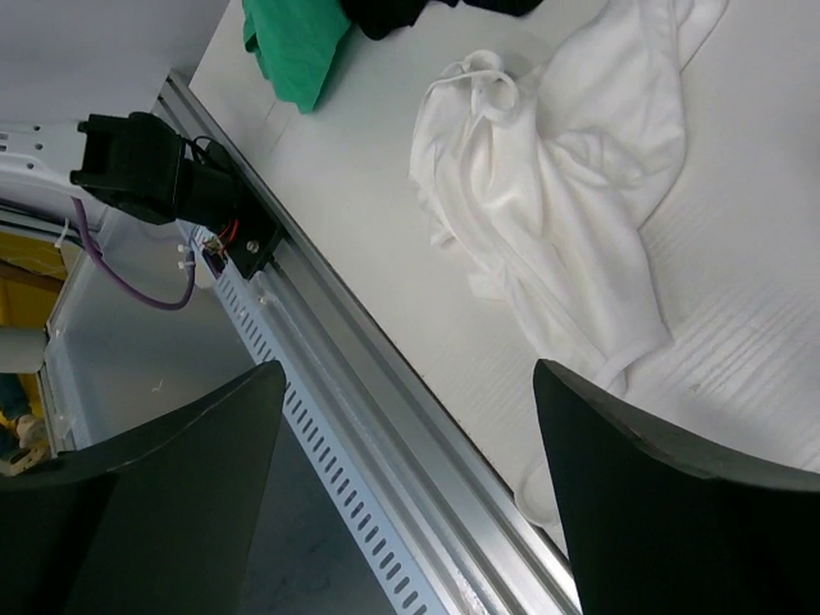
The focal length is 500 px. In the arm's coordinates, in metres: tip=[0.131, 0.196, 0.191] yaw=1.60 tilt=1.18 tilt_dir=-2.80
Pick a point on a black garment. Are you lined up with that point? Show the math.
Black garment: pixel (397, 18)
Where the gripper would land if it went straight down: (598, 391)
Error right in the picture: about -0.142 m
Error up in the picture: about 0.325 m
Picture right, in the arm's axes = (cos(yaw), sin(yaw)) = (cos(1.60), sin(1.60)) = (-0.029, 1.000)
Picture up, in the arm's axes = (-sin(yaw), cos(yaw)) = (-1.000, -0.029)
Move = error right * picture right + error up * picture up = -0.142 * (-0.029, 1.000) + 0.325 * (-1.000, -0.029) = (-0.321, -0.151) m
Target = tip + move = (0.131, 0.196) + (-0.321, -0.151) = (-0.190, 0.045) m
Length of the move = sqrt((-0.321)^2 + (-0.151)^2) = 0.355 m
Lined up (within 0.02 m)? 0.355 >= 0.02, so no
